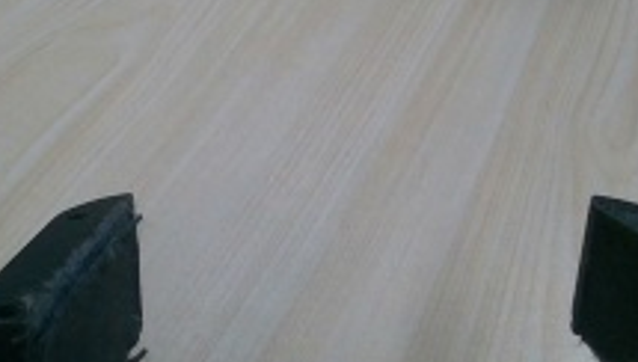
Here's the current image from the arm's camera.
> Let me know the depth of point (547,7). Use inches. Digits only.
10
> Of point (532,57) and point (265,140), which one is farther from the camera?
point (532,57)
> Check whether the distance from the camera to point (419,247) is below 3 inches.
No.
